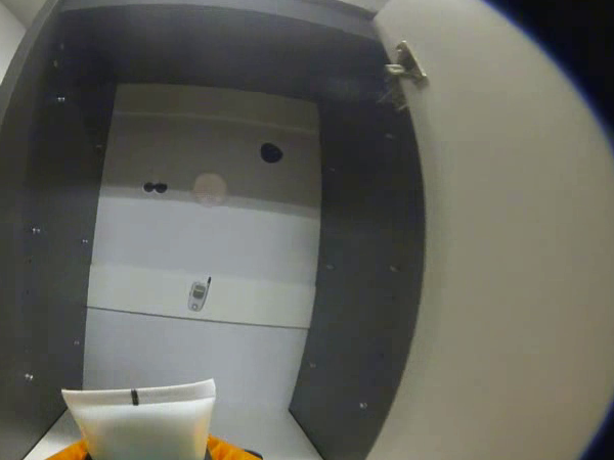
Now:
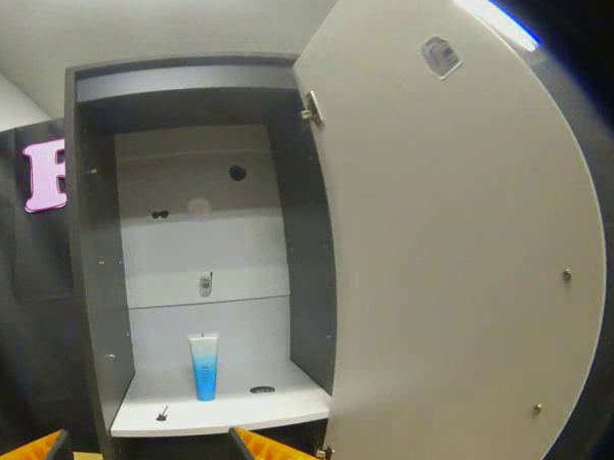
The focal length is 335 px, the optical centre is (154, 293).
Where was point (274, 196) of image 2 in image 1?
[314, 192]
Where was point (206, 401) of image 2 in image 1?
out of view
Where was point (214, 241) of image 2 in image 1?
[221, 235]
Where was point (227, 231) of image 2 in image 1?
[242, 225]
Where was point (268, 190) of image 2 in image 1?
[307, 183]
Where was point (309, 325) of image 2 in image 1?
[330, 378]
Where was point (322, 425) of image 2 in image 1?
out of view
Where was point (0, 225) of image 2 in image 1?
out of view
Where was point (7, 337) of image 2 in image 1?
out of view
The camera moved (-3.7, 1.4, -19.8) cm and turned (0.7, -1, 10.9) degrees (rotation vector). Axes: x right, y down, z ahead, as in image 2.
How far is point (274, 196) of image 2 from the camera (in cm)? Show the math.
Match in image 1: (314, 192)
Lens distortion: too large to triangulate
Depth by eye ≈ 65.7 cm
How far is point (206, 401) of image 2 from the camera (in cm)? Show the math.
Match in image 1: out of view, so can't triangulate
Depth by eye ≈ 52.8 cm
